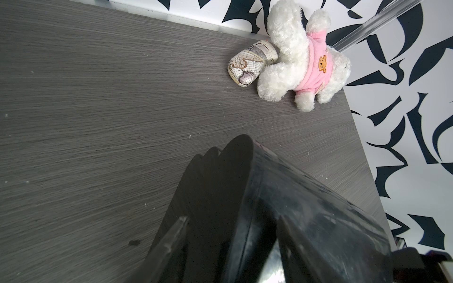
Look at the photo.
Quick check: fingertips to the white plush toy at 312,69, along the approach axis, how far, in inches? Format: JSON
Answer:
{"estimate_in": 13.6}
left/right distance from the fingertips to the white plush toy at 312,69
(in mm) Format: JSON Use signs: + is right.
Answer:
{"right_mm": 196}
